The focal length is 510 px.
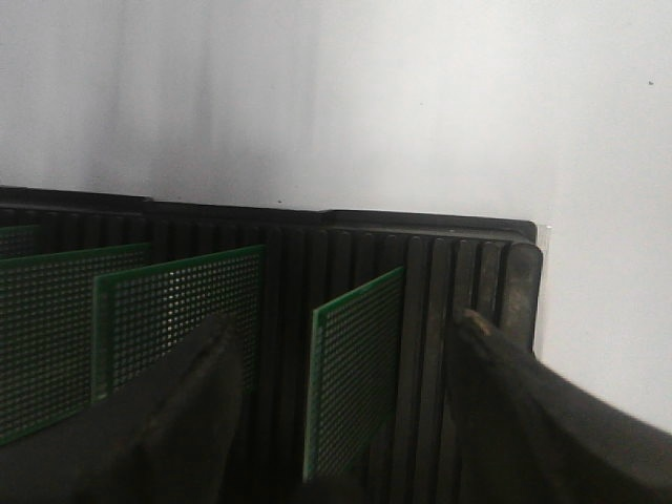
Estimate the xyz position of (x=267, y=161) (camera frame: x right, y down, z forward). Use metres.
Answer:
(-0.033, -0.032, 0.243)

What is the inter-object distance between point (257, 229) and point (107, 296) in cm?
7.4

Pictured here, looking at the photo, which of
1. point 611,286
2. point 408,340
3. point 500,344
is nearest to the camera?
point 500,344

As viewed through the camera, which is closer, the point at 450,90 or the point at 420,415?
the point at 420,415

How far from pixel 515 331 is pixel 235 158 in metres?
0.144

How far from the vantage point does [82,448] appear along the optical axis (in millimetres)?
68

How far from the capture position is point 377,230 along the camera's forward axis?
0.680 ft

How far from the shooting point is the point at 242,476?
0.702 feet

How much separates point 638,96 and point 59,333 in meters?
0.252

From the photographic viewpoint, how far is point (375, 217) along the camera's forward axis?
23.5 centimetres

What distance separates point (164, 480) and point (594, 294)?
206 mm

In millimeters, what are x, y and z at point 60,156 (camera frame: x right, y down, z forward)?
(-134, -35, 251)

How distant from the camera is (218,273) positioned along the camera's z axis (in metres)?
0.186

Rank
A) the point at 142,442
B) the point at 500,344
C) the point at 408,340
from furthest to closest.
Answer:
the point at 408,340 > the point at 500,344 > the point at 142,442

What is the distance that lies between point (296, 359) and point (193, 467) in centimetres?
12.1

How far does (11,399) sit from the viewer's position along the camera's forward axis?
16.8 cm

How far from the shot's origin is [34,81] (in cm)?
25.2

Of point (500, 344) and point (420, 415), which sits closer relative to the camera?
point (500, 344)

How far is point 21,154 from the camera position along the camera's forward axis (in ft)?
0.829

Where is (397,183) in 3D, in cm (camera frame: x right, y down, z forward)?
(2.8, -2.1, 23.7)

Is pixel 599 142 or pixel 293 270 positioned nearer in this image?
pixel 293 270

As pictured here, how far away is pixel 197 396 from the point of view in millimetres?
90

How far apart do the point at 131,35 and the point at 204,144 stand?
0.063 m
